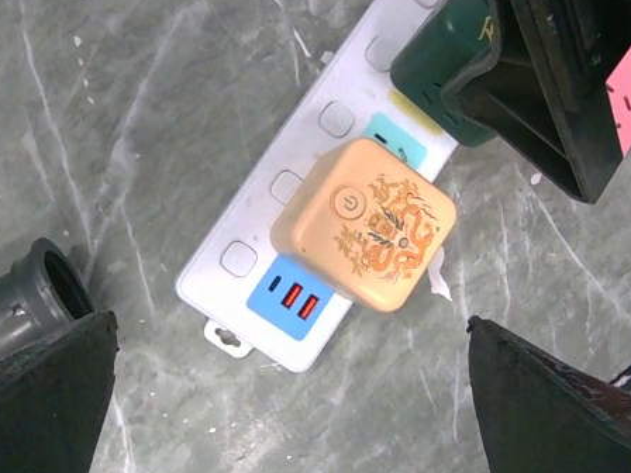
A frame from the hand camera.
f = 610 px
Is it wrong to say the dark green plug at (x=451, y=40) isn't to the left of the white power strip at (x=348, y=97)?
no

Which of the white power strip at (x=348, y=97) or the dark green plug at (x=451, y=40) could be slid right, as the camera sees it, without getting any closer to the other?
the dark green plug

